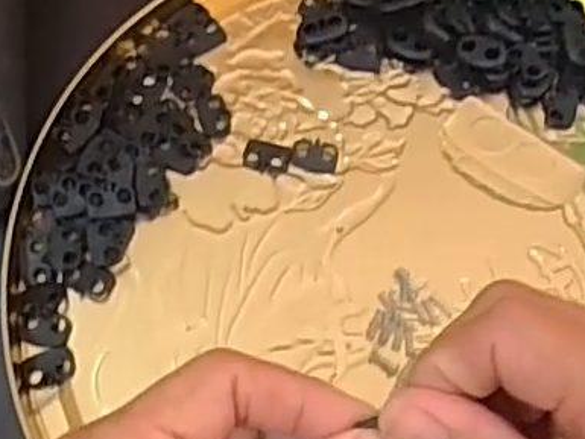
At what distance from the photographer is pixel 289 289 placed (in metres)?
0.322

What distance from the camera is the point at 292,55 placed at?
0.368 meters

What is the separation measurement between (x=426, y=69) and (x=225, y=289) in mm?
127

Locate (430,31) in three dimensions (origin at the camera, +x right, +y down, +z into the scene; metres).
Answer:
(0.057, -0.077, 0.358)

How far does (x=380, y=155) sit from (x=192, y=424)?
0.165 m

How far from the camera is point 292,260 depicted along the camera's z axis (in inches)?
12.86

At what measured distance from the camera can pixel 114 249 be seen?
0.326 m

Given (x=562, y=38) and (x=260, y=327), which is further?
(x=562, y=38)

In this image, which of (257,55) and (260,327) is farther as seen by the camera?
(257,55)

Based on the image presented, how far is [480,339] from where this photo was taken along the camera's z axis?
0.208 m

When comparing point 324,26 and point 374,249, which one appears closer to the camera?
point 374,249

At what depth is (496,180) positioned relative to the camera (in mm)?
342

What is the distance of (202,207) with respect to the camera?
0.336m

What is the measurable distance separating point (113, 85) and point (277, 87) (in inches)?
2.60

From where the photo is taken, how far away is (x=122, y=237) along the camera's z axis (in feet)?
1.078

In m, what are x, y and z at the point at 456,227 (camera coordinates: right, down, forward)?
(0.063, 0.003, 0.333)

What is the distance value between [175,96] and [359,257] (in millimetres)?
101

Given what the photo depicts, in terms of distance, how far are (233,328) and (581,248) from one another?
0.442ft

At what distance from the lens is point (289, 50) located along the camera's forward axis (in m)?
0.369

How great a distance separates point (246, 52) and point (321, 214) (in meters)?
0.082

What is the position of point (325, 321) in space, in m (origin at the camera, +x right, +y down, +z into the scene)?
(0.012, 0.037, 0.316)
